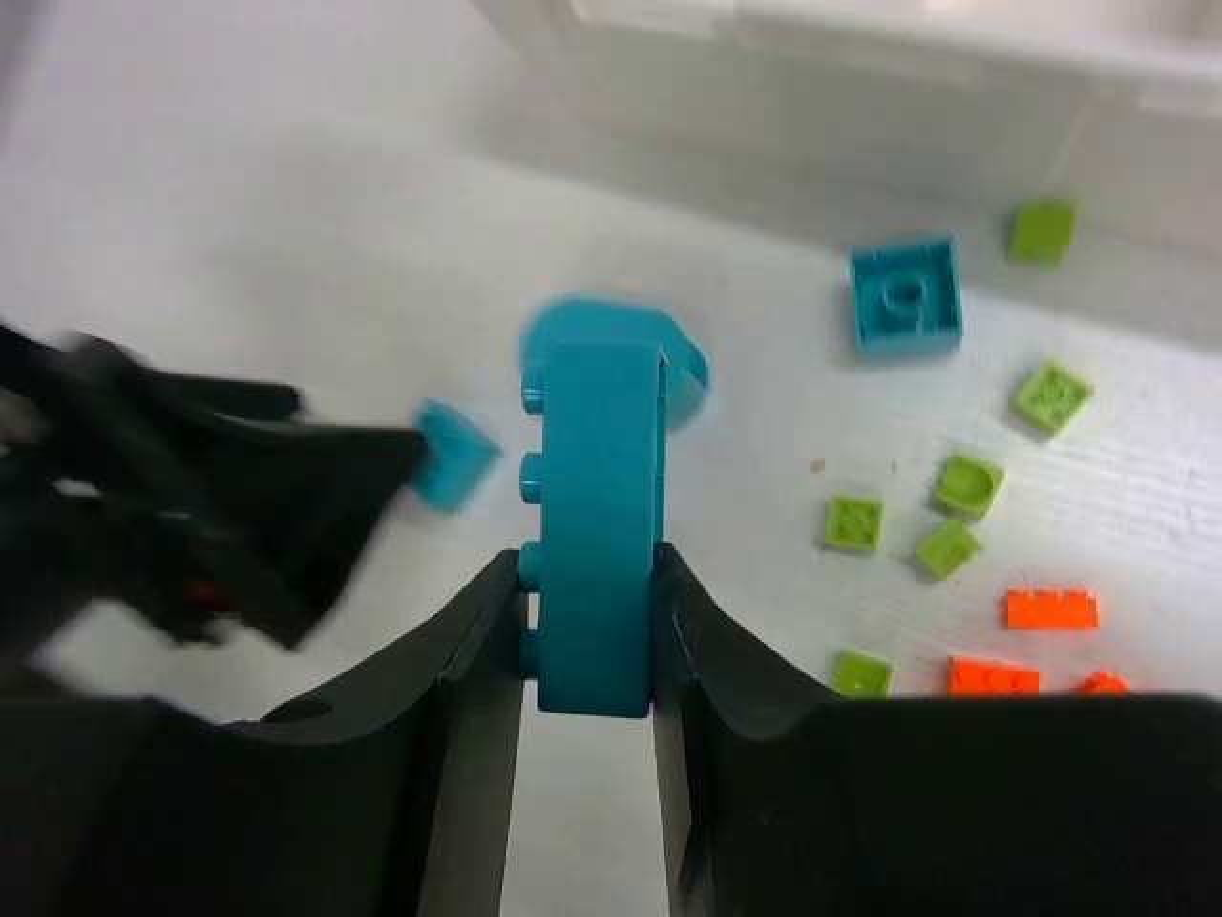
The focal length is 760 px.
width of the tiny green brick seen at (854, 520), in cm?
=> 1.6 centimeters
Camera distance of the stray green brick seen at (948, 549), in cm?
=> 22.7 centimeters
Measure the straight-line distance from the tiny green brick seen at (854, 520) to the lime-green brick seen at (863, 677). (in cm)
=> 4.9 centimeters
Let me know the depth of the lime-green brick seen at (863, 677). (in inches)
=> 9.2 inches
